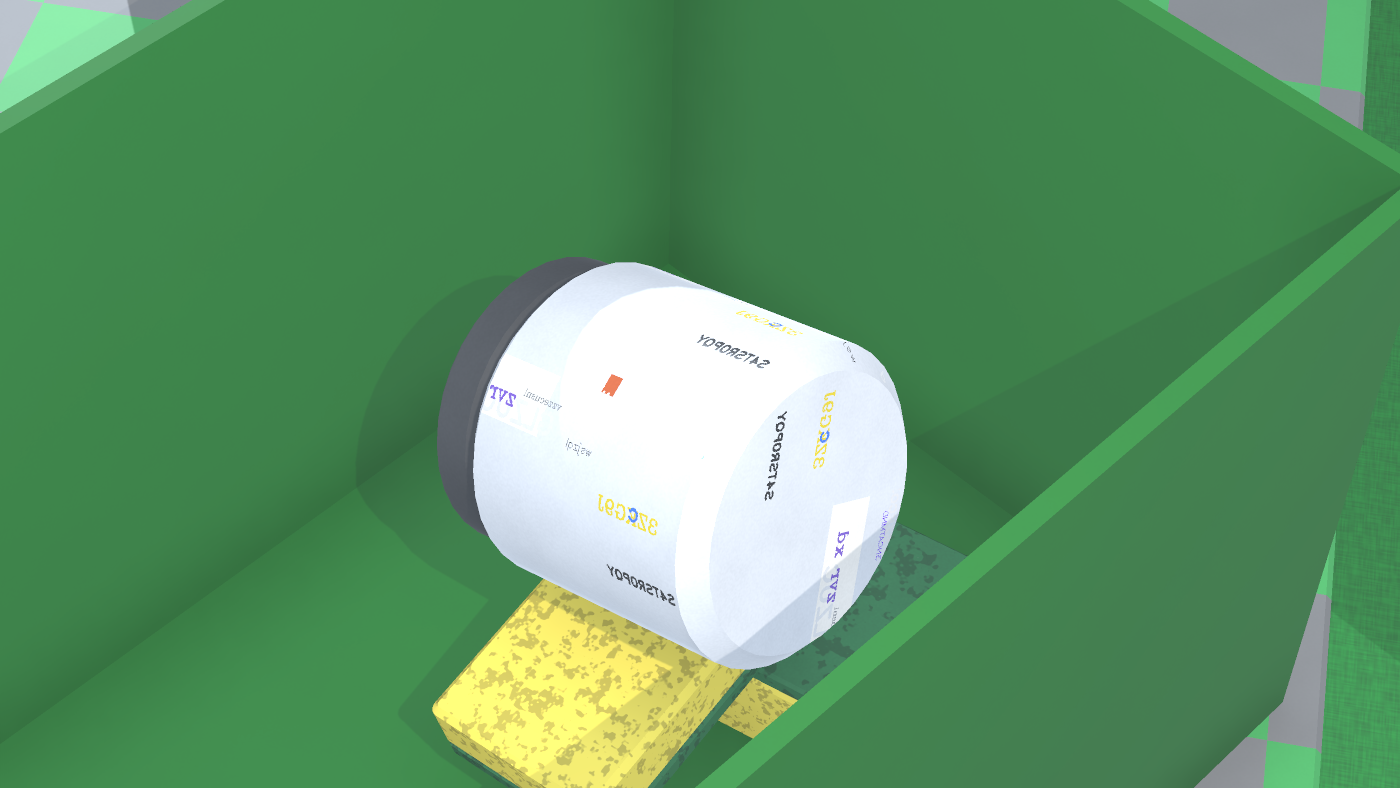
Which is further into the scene, the jar at x=675, y=455 or point x=570, y=46? Use a full sentence.
Answer: From the camera's viewpoint, the farther of the jar at x=675, y=455 and point x=570, y=46 is point x=570, y=46.
Roughly how far is point x=9, y=679 from the jar at x=675, y=455 in the actual scene? (in millimeters) Use a full sentence.
Answer: The Euclidean distance from point x=9, y=679 to the jar at x=675, y=455 measures 232 mm.
How far does point x=363, y=784 lie from the point of view of this shot? (in millimeters) Use a full sentence.
Answer: Relative to the camera, point x=363, y=784 sits at a depth of 824 mm.
